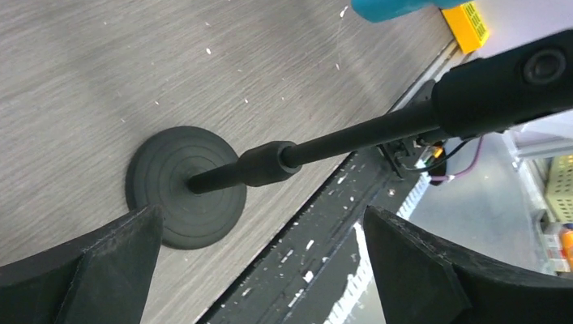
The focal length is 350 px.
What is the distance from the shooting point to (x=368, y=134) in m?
0.15

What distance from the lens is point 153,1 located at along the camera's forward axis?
0.32 meters

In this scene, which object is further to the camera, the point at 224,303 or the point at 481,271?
the point at 224,303

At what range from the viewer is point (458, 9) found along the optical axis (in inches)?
25.65

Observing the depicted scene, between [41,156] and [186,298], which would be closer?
[41,156]

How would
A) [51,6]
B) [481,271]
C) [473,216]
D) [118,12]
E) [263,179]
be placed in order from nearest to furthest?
[481,271] < [263,179] < [51,6] < [118,12] < [473,216]

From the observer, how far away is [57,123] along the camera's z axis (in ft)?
0.84

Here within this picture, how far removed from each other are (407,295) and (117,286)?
8.6 centimetres

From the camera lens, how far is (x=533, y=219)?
30.57 inches

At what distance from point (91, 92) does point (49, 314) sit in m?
0.25

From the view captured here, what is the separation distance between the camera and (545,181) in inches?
33.81

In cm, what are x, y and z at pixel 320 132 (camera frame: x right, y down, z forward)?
(4.0, -3.5, 42.4)

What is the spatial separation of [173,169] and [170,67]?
100 millimetres

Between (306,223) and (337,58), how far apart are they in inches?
8.80

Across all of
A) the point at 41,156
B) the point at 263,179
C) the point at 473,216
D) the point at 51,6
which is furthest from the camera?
the point at 473,216

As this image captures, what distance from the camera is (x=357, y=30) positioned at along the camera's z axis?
501 mm

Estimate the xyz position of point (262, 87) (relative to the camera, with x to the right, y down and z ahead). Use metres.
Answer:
(-0.026, -0.082, 0.382)

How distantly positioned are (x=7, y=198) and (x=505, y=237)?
76.6 cm

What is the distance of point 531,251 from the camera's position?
74.1 cm

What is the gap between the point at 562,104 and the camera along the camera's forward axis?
0.307 ft

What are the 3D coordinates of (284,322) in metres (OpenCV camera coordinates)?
(-0.003, 0.160, 0.345)

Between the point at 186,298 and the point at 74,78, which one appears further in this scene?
the point at 186,298

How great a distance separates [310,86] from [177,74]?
168 mm
